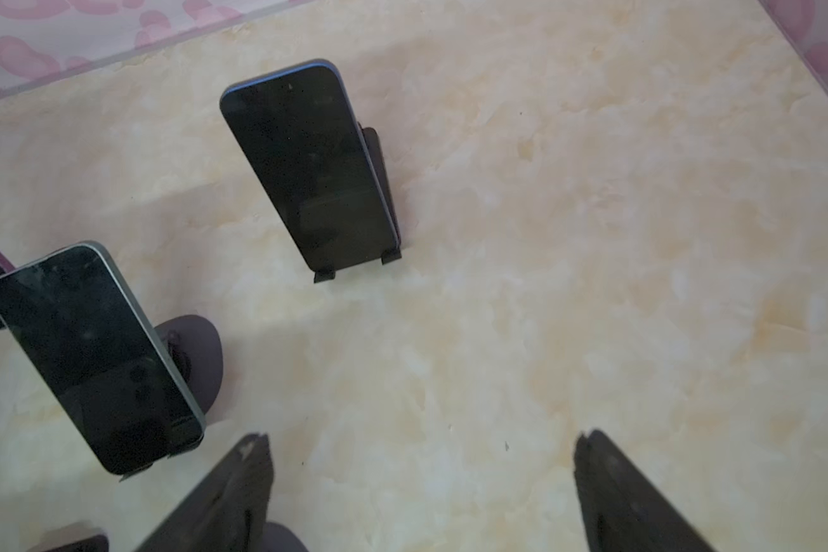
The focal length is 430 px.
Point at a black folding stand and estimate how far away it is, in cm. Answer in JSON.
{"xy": [321, 277], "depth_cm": 32.8}
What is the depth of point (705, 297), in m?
0.299
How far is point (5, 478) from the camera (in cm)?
32.8
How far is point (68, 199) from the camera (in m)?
0.424
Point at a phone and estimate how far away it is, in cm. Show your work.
Pixel: (72, 314)
Opposite edges: (38, 260), (160, 457)
Size in the image = sqrt((160 - 38)^2 + (457 - 260)^2) = 232 px
Physical size ≈ 14.4 cm
Depth = focal length * physical size / size in the image = 430 * 14.4 / 232 = 26.7 cm
